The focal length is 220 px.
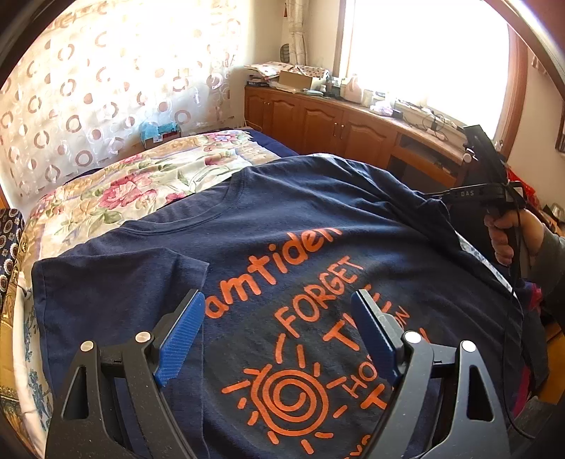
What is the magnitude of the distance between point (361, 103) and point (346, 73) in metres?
0.40

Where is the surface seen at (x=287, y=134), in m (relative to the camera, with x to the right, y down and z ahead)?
(0.078, -0.813, 1.587)

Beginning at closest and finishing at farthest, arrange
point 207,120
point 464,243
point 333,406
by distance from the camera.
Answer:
point 333,406, point 464,243, point 207,120

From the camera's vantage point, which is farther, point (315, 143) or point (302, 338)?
point (315, 143)

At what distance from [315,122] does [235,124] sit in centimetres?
84.2

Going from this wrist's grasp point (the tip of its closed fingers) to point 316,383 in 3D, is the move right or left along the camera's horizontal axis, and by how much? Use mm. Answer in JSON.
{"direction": "right", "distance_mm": 26}

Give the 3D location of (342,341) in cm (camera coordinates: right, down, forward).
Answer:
(4.7, 7.6, 14.3)

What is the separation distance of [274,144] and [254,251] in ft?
3.47

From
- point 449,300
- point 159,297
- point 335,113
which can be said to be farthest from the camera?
point 335,113

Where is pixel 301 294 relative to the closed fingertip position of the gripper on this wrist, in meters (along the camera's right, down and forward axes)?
(0.019, 0.010, 0.040)

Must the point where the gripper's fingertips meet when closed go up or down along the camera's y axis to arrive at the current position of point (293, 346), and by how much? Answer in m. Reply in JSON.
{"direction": "down", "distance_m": 0.041}

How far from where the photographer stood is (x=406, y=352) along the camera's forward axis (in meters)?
0.06

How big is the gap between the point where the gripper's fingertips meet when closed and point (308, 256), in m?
0.08

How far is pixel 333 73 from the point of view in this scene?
1.39 m

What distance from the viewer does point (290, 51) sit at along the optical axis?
1399mm

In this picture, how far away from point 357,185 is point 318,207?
0.10m

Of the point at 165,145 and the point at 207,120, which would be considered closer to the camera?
the point at 165,145

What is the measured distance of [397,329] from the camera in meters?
0.07

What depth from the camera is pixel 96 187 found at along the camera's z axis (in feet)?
2.40

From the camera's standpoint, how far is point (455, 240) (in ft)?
0.70

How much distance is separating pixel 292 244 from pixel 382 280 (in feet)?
0.30

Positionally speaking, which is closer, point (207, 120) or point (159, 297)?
point (159, 297)

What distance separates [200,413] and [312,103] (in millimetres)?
1611

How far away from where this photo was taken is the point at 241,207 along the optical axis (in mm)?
245

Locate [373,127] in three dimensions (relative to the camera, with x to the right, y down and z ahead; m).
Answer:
(0.557, -0.648, 1.074)

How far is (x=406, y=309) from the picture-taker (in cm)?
16.4

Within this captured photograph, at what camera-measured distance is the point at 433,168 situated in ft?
2.94
